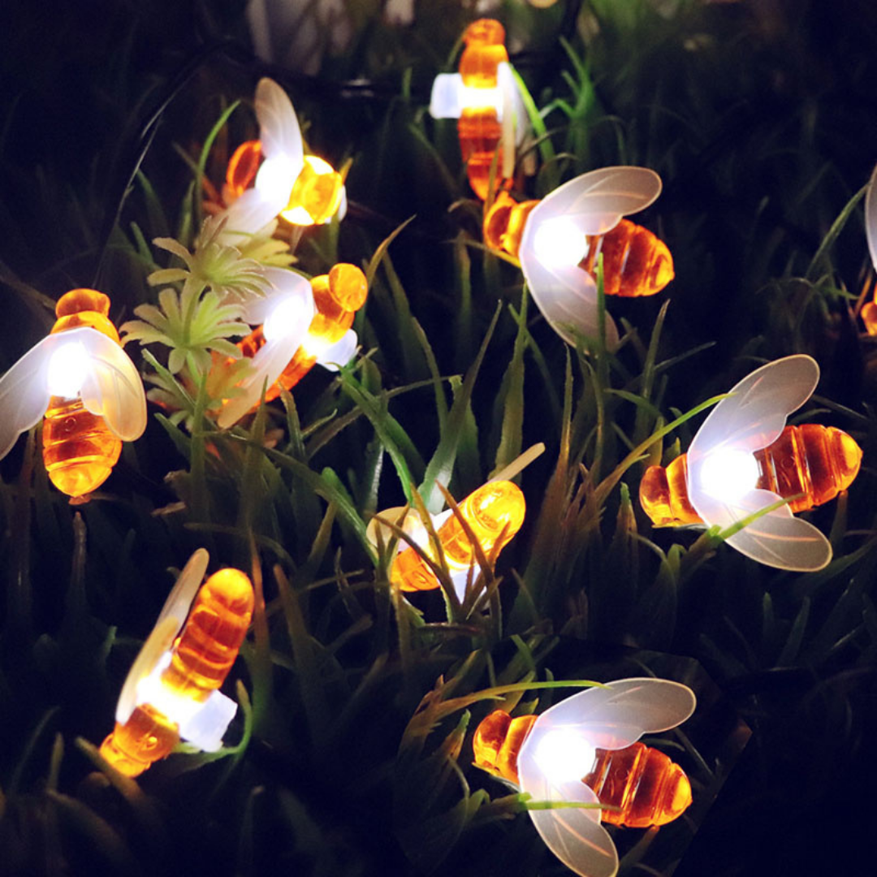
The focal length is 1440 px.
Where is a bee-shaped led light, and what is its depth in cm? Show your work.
Position in the image: (183, 671)
Edges: (133, 775), (230, 569)
Size in the image = sqrt((230 - 133)**2 + (775 - 569)**2) = 228 px
Physical size ~ 3.7 cm
Depth = focal length * physical size / size in the image = 1440 * 3.7 / 228 = 23.4 cm
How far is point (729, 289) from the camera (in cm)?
36.0
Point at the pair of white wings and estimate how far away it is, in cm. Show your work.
Position in the image: (753, 435)
Edges: (754, 372), (763, 563)
Size in the image = sqrt((763 - 754)**2 + (563 - 372)**2) = 191 px
Physical size ~ 3.5 cm
Depth = focal length * physical size / size in the image = 1440 * 3.5 / 191 = 26.4 cm
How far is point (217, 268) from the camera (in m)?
0.275
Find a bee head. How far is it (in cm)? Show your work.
Position in the image: (501, 743)
Edges: (491, 773), (510, 715)
Size in the image = sqrt((510 - 491)**2 + (773 - 715)**2) = 61 px
Physical size ~ 1.0 cm
Depth = focal length * physical size / size in the image = 1440 * 1.0 / 61 = 23.6 cm
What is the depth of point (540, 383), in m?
0.328
